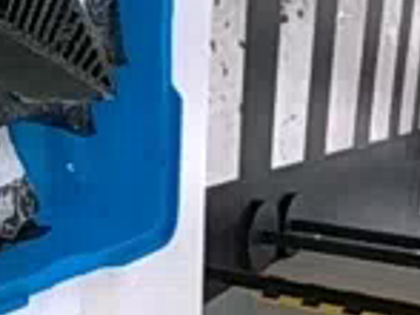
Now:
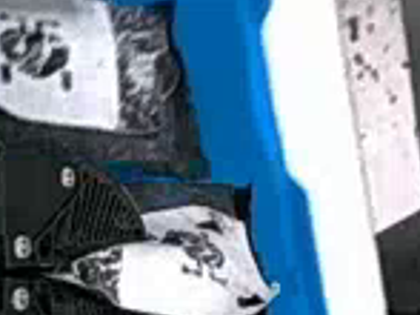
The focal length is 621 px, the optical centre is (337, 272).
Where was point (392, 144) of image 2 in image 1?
[218, 114]
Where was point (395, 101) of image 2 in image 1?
[226, 75]
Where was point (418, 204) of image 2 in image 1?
[231, 175]
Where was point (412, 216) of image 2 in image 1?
[224, 184]
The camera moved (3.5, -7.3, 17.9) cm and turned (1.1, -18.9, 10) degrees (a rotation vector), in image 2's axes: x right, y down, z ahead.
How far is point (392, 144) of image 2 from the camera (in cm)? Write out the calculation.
Same point in image 1: (218, 114)
Lens distortion: small
Corrected for the turn = (218, 114) rotated by (-1.1, 18.9, -10) degrees = (400, 134)
Shift in y = 134 − 144 = -10 px
Pixels from centre = 134 − 272 = -138 px
Depth = (focal length × move down − pixels from centre × move ahead) / shift = (621 × (-7.3) − (-138) × 17.9) / (-10) = (-4533.3 − (-2470.2)) / (-10) = -2063.1 / (-10) = 206.3 cm
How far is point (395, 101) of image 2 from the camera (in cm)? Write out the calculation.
Same point in image 1: (226, 75)
Lens distortion: small
Corrected for the turn = (226, 75) rotated by (-1.1, 18.9, -10) degrees = (401, 95)
Shift in x = 401 − 395 = 6 px, too small to triangulate
Estimated depth ≈ 209.5 cm
